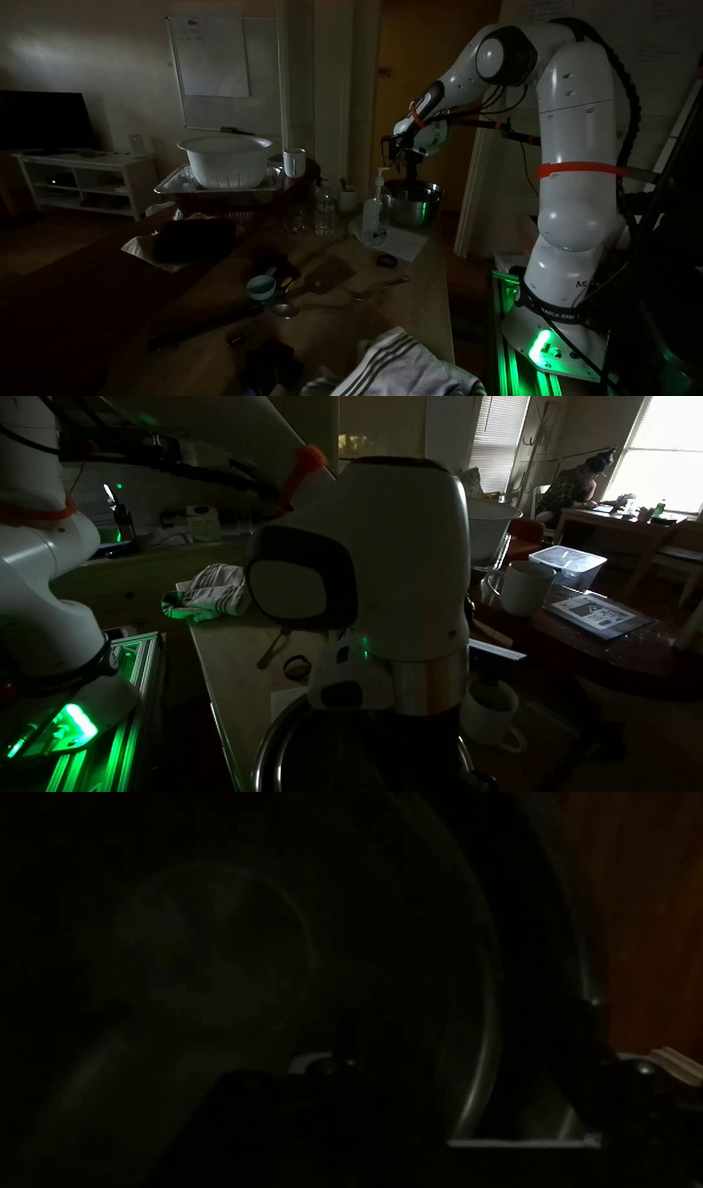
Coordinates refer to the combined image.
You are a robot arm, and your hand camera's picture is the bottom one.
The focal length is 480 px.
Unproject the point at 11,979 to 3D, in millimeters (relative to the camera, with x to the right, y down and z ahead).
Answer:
(-138, -4, 199)

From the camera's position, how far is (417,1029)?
20.3 cm

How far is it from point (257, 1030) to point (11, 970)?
0.11 meters

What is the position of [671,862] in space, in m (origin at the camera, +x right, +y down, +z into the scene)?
(0.926, -0.367, 1.350)

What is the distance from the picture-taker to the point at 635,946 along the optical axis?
1.41 m

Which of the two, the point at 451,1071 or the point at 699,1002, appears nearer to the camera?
the point at 451,1071

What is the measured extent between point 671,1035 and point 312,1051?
1.70m

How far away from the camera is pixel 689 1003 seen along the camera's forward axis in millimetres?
1528

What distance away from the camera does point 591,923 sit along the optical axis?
148 millimetres

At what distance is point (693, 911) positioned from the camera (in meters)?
1.42

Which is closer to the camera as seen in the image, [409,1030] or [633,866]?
[409,1030]

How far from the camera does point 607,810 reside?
1.26 meters

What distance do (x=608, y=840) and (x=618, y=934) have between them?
0.28 m

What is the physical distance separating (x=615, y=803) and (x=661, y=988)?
61.5cm

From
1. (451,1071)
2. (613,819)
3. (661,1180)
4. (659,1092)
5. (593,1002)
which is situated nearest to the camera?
(661,1180)

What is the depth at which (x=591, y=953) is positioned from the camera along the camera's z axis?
0.487 ft

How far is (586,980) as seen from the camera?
15.0 cm
